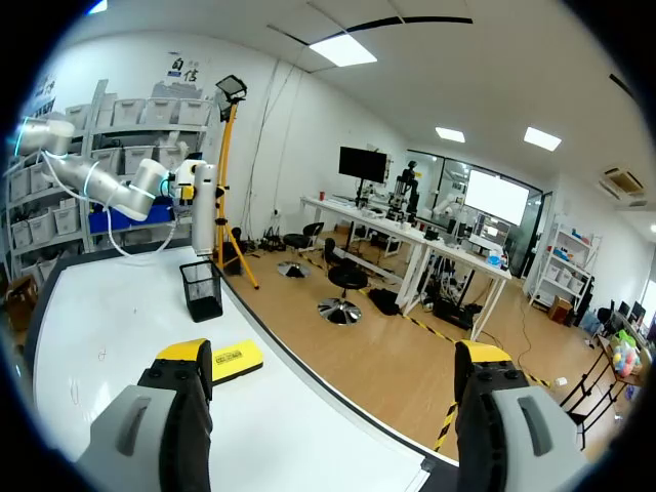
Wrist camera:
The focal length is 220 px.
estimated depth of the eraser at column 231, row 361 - 0.28 m
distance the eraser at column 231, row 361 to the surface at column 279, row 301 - 1.57 m
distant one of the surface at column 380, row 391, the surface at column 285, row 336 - the surface at column 285, row 336
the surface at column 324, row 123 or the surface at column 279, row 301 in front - the surface at column 279, row 301
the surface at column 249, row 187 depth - 2.51 m
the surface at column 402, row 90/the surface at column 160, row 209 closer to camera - the surface at column 160, row 209
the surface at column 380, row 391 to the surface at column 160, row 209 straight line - 2.12 m
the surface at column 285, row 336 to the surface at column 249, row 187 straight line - 1.93 m
